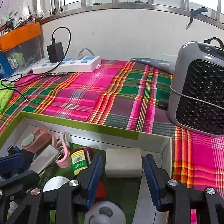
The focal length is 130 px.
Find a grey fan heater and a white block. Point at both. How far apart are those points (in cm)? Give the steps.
Grey fan heater: at (209, 97), depth ≈ 13.3 cm
White block: at (123, 162), depth ≈ 13.3 cm
Difference across the image ≈ 13.0 cm
Depth difference = 13.3 − 13.3 = 0.0 cm
Total distance = √(difference across the image² + depth difference²) = √(13.0² + 0.0²) = 13.0 cm
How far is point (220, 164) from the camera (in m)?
0.145
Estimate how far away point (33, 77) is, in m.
0.353
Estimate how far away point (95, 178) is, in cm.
8.8
